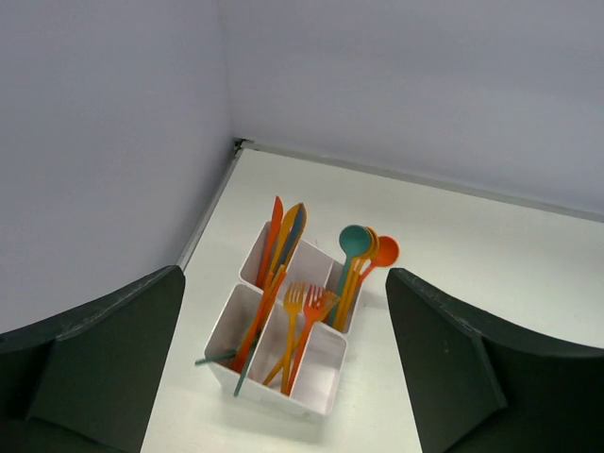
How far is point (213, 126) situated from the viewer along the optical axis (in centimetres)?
67.0

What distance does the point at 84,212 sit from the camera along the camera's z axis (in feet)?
1.278

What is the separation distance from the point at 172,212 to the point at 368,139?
385 millimetres

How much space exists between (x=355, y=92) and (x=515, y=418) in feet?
2.091

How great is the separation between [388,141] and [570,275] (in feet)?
1.258

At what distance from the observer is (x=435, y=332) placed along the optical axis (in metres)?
0.099

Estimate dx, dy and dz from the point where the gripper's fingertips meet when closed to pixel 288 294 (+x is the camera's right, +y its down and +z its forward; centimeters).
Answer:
(-0.6, 5.6, 27.8)

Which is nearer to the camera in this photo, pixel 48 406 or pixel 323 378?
pixel 48 406

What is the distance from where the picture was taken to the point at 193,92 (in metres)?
0.566

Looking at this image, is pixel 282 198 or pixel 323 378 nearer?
pixel 323 378

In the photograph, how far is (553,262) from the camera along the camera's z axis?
61.8 centimetres

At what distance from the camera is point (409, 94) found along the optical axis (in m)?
0.615

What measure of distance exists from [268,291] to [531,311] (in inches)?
16.58

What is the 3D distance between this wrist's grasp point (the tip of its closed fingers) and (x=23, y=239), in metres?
0.292

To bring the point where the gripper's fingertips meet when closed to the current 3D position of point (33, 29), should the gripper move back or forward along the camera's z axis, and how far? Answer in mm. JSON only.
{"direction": "forward", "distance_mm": 136}

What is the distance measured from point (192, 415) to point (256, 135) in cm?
53.3

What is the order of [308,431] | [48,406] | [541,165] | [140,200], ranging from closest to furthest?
1. [48,406]
2. [308,431]
3. [140,200]
4. [541,165]

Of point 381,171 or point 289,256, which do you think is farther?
point 381,171

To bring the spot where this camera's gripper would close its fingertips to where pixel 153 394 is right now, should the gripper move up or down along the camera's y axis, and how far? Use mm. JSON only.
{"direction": "down", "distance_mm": 37}

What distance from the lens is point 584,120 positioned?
22.57 inches

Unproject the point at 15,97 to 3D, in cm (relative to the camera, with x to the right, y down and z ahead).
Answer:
(-22.0, -10.5, 28.4)

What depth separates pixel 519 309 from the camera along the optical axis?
56.6cm

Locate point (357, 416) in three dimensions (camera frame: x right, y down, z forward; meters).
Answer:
(0.076, 0.236, 0.470)

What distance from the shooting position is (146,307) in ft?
0.381

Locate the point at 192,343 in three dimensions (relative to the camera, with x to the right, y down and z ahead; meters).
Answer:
(-0.148, 0.158, 0.518)

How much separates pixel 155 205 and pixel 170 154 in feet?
0.258

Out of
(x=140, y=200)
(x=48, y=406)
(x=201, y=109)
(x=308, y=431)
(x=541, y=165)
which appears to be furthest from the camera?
(x=541, y=165)
